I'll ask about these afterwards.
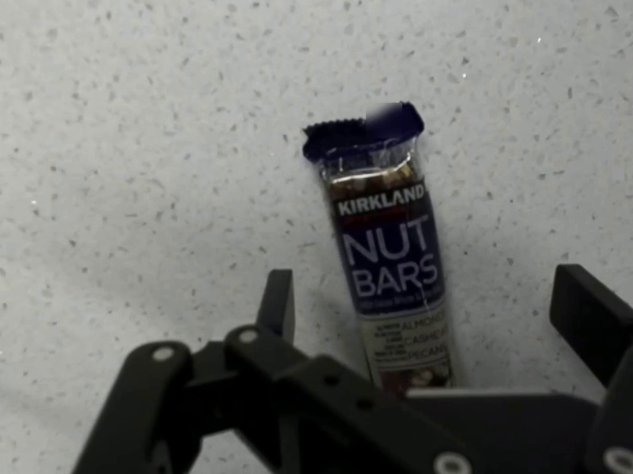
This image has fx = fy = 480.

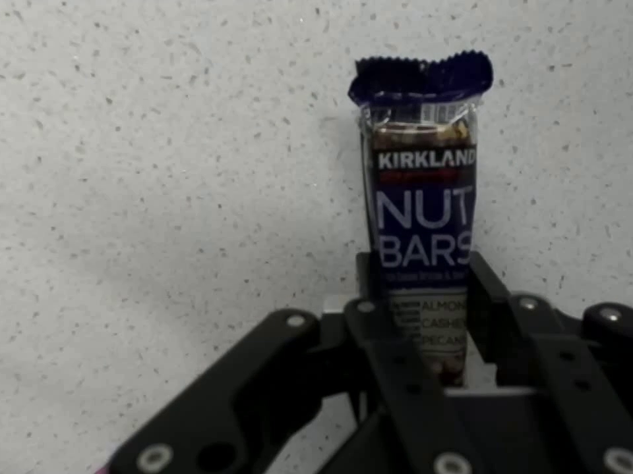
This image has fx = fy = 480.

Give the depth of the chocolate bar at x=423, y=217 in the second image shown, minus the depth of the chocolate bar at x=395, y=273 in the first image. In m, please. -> -0.025 meters
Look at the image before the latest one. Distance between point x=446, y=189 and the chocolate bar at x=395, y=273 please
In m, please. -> About 0.039 meters
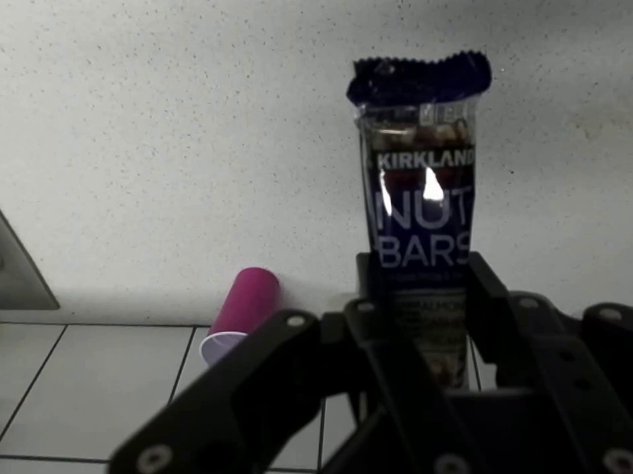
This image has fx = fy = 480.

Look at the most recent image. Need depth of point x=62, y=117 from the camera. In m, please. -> About 0.505 meters
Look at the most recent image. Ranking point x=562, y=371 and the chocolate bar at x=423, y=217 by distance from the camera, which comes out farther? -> The chocolate bar at x=423, y=217
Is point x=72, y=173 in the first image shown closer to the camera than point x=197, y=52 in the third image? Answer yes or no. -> Yes
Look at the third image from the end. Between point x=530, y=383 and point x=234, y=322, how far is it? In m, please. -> About 0.126 meters
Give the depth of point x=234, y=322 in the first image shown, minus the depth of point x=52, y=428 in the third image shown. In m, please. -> -0.427 meters
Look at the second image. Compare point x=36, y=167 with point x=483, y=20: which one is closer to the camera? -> Point x=483, y=20
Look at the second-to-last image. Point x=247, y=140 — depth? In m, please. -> About 0.206 meters
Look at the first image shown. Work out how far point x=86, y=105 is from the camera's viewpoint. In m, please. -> About 0.179 meters
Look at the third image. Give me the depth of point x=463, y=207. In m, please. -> About 0.144 meters
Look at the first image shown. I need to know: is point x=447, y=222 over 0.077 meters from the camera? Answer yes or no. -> Yes
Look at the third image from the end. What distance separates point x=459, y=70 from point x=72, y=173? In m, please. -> About 0.149 meters
